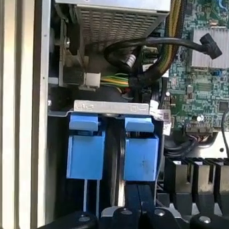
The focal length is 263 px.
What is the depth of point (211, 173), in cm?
23.3
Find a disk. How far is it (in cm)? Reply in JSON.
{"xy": [141, 156], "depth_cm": 15.9}
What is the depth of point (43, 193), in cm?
14.6
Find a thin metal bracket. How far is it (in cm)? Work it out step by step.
Location: (117, 108)
Edges: (74, 106), (148, 110)
Apparent size = sqrt((148 - 74)^2 + (110 - 106)^2) = 74 px
Real size: about 4.4 cm
Distance = focal length * real size / apparent size = 263 * 4.4 / 74 = 15.6 cm
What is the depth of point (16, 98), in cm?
29.8
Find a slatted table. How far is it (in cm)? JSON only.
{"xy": [14, 89], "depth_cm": 29.7}
